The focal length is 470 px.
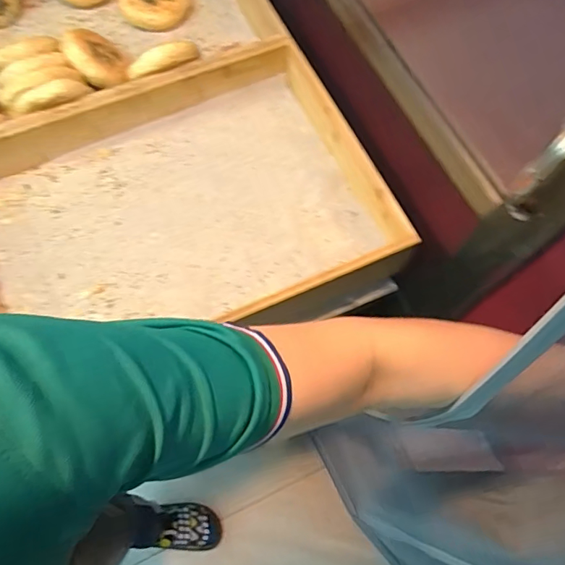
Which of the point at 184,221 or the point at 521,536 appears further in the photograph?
the point at 184,221

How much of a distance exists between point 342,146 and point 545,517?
541 mm

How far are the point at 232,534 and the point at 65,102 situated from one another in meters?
1.177

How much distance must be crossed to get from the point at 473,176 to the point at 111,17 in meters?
0.761

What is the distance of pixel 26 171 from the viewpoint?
76.7cm

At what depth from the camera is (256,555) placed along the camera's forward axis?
1.314m

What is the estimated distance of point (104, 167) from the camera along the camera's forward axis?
78.1 cm

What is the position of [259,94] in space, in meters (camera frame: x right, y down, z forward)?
(-0.040, -0.320, 0.807)

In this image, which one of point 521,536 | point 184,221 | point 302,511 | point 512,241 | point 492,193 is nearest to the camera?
point 521,536

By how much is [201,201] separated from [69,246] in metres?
0.212

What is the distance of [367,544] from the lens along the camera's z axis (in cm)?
128.6

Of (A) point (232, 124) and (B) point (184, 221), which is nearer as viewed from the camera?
(B) point (184, 221)

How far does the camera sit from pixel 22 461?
0.176 m

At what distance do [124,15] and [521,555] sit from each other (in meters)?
1.031

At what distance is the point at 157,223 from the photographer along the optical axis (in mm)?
728

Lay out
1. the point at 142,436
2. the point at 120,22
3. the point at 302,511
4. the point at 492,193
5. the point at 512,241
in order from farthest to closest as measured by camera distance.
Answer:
the point at 302,511 → the point at 120,22 → the point at 492,193 → the point at 512,241 → the point at 142,436

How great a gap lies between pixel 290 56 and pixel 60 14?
50.7cm

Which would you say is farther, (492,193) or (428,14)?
(428,14)

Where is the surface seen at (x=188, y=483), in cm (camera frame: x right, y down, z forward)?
(-27.1, 57.9, 135.3)

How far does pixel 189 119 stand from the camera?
31.54 inches

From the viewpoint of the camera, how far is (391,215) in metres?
0.669

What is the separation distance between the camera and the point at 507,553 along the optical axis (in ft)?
1.460

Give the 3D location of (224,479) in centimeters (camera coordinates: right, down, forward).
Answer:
(-16.8, 57.1, 136.4)
